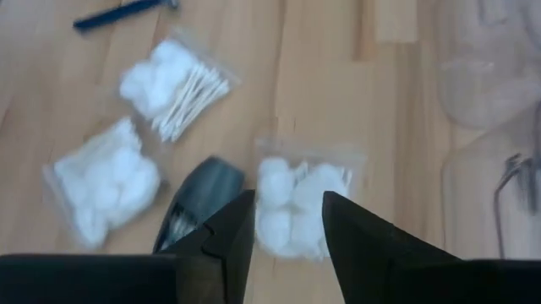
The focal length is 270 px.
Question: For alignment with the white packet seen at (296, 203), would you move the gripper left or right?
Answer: right

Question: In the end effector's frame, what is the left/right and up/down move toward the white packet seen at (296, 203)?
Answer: right by 0.012 m and down by 0.057 m

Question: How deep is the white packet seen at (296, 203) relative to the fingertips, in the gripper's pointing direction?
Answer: around 0.093 m

